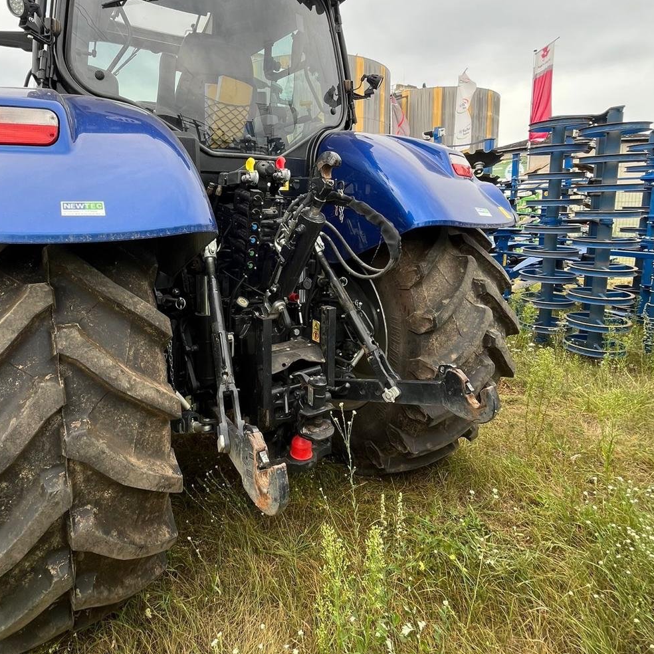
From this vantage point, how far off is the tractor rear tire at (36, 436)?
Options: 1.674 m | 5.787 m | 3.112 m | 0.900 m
1.674 m
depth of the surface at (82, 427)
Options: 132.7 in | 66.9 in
66.9 in
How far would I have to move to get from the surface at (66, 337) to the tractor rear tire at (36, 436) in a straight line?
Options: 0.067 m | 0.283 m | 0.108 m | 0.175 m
0.283 m
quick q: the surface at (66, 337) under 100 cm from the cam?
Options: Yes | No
No
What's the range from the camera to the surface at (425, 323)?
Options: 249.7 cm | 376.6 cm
249.7 cm
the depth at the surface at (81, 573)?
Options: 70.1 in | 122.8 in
70.1 in
